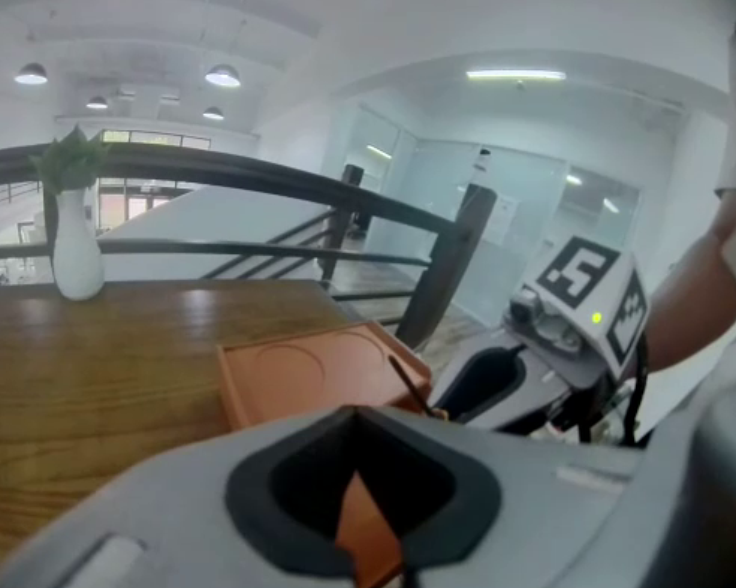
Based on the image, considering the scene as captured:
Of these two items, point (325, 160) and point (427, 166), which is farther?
point (427, 166)

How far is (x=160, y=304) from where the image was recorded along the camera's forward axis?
329mm

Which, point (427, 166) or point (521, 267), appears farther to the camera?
point (427, 166)

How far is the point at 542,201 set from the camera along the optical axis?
8.382 feet

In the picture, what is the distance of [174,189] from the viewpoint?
5.097 m

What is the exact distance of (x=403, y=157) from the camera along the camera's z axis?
3946 mm

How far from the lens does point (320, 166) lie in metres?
2.997

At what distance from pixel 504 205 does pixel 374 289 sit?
7.404 feet

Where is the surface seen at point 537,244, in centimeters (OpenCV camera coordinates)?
(229.1, -66.3, 265.9)

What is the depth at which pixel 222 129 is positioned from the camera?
4.676 meters

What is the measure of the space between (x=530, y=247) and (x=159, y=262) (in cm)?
418.0

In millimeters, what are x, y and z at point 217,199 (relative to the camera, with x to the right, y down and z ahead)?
(-1264, -813, 1601)

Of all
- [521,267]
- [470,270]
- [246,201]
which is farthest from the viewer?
[470,270]

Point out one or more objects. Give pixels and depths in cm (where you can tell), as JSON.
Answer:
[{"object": "green plant", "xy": [74, 157]}, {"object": "dark metal railing", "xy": [304, 193], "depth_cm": 58.4}]

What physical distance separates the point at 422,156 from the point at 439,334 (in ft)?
11.150

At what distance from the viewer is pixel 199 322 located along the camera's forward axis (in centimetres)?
33.5

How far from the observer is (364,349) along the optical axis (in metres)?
0.321

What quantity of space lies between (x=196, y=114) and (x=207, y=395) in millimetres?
7108
